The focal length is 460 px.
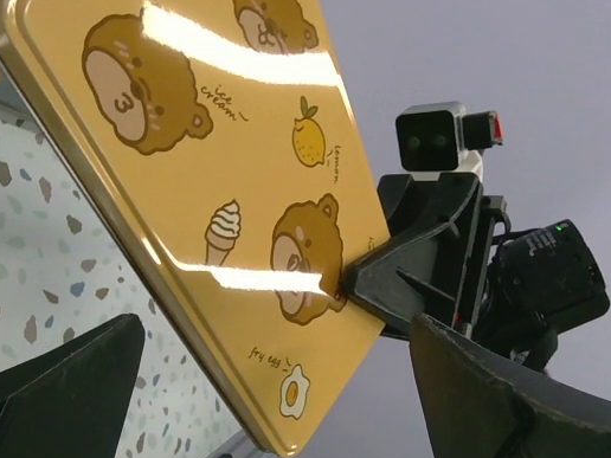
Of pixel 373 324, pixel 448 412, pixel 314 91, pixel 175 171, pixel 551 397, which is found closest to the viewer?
pixel 551 397

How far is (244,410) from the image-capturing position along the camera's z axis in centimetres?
17.1

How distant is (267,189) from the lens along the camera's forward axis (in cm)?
17.0

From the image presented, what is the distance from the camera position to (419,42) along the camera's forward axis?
2.622 ft

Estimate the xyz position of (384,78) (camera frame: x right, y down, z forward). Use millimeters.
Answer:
(136, -260, 811)

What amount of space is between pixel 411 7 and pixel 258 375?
79.7 cm

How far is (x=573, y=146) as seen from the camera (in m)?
0.71

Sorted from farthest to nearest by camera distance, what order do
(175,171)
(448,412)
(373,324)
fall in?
(373,324) → (175,171) → (448,412)

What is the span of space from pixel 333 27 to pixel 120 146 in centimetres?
80.1

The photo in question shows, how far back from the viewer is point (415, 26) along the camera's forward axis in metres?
0.80

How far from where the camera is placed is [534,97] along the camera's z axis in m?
0.74

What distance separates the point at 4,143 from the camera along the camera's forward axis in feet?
1.13

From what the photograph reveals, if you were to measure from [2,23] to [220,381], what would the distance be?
0.12 m

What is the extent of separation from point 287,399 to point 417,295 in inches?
3.73

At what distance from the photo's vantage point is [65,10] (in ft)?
0.38

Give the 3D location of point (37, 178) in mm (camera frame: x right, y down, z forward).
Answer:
(-219, -41, 372)

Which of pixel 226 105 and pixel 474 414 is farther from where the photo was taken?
pixel 226 105

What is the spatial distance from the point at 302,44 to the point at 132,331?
0.12 metres

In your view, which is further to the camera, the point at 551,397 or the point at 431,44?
the point at 431,44

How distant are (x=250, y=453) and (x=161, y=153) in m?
0.67

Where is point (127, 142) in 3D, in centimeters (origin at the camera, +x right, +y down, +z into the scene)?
(-4.9, -2.4, 12.8)

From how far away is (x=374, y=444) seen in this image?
76.1 cm

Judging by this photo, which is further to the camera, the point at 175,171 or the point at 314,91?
the point at 314,91
